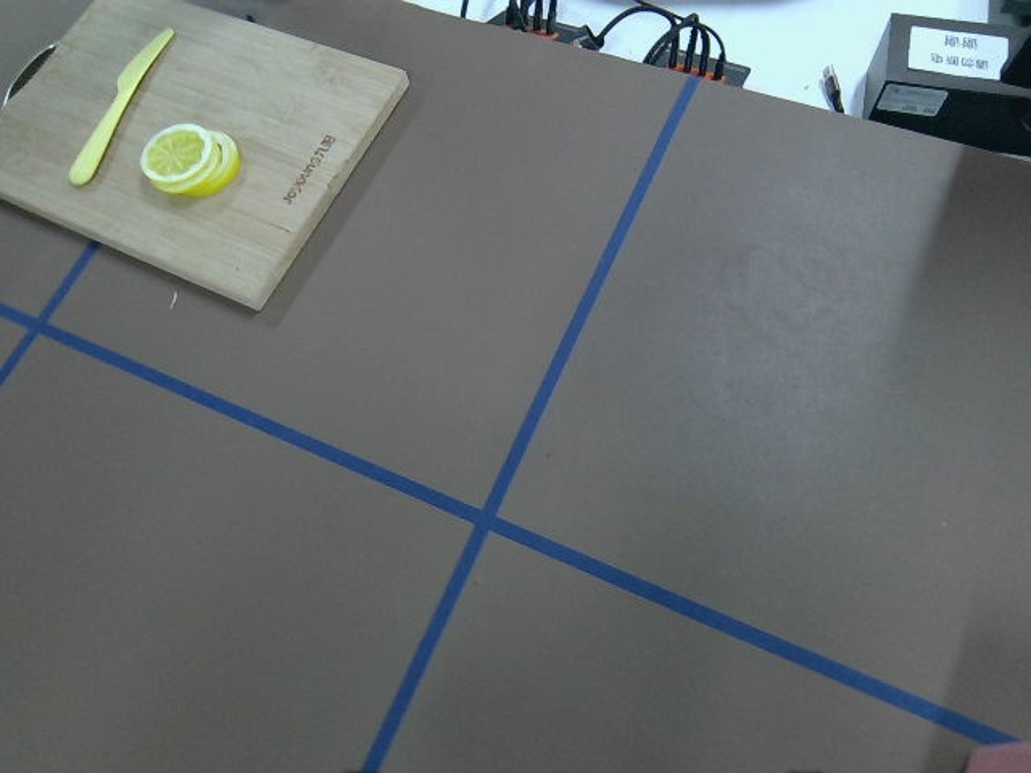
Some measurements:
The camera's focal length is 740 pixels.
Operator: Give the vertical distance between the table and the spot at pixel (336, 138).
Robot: 16 mm.
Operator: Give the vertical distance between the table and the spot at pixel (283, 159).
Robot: 16 mm.
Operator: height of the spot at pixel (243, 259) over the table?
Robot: 15 mm.
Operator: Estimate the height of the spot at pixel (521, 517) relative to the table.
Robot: 0 mm.
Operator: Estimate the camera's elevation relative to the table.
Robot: 482 mm.
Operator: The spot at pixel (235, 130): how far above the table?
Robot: 17 mm.
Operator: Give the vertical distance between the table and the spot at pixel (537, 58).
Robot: 0 mm.
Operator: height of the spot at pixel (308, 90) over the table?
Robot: 16 mm.
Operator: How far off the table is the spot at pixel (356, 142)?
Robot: 15 mm.
